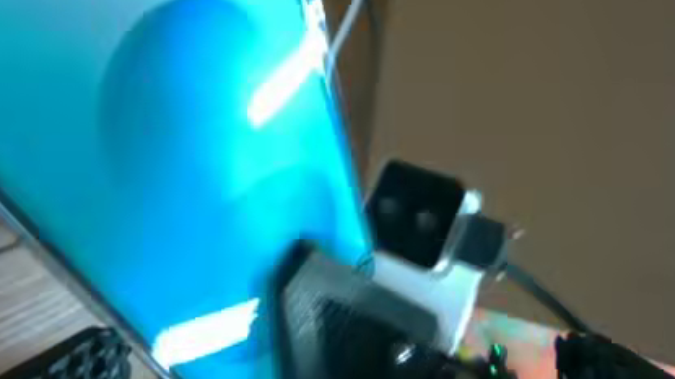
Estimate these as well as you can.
### What is the separation between the fingertips and the phone at 109,119? Tell me briefly.
Distance from the claw tips to the phone at 109,119 is estimated at 2.3in.

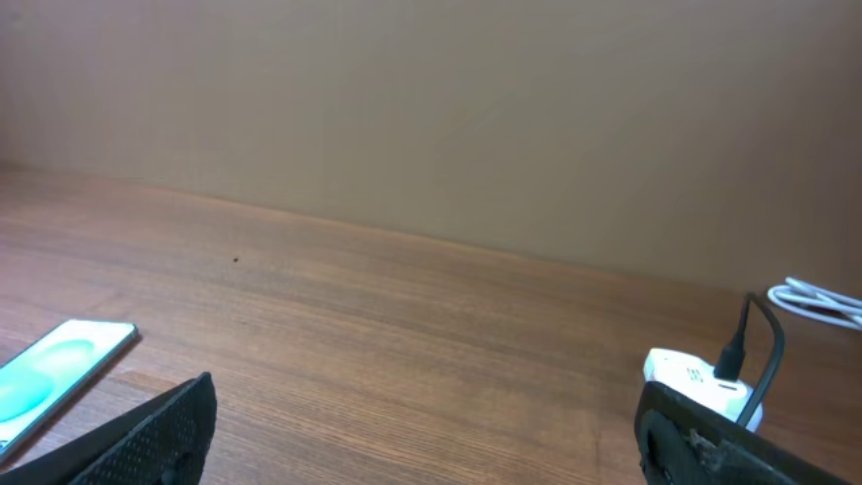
### What is the separation between the fingertips and the strip at 707,380? Tell me briefly.
Distance from the claw tips to the strip at 707,380 is estimated at 12.2in.

